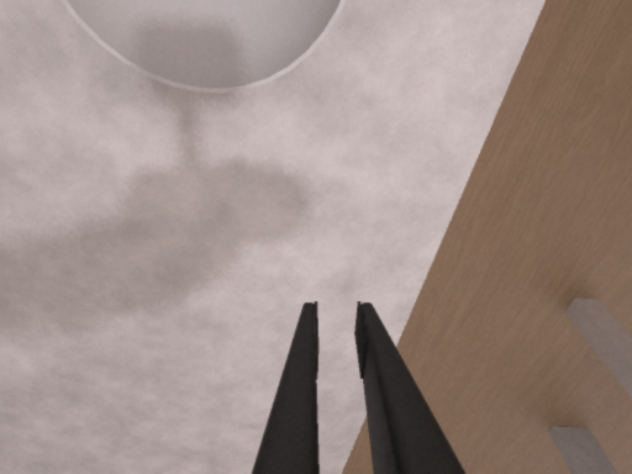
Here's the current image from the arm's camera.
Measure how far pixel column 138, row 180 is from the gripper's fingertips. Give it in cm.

33.9 centimetres.

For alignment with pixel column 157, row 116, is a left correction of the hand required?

Yes.

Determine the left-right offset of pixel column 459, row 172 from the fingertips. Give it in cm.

Right: 14.7 centimetres.

